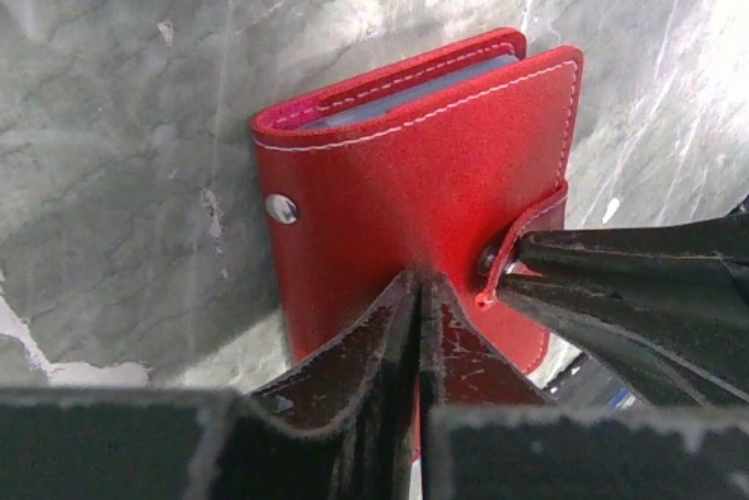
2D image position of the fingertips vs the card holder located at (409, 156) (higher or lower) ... Lower.
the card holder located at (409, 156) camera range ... 5 inches.
